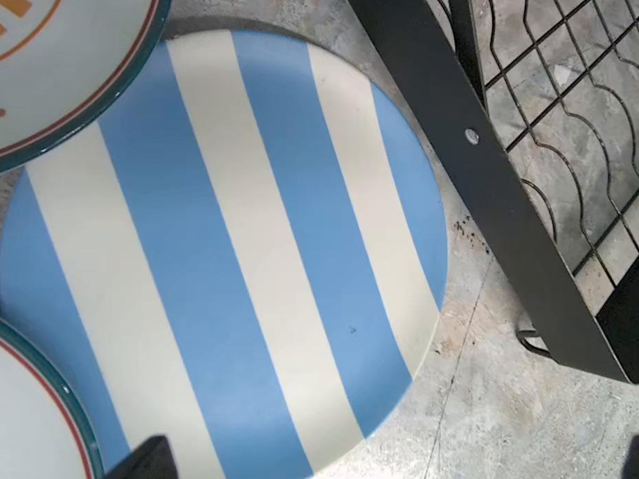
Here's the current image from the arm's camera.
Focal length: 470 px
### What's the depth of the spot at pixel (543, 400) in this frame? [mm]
~302 millimeters

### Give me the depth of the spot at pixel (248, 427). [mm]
~234 millimeters

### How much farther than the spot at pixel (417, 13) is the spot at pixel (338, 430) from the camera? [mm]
~54 millimeters

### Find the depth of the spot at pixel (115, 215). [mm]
~218 millimeters

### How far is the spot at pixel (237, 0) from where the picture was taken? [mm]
~234 millimeters

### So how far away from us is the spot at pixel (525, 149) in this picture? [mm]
~284 millimeters

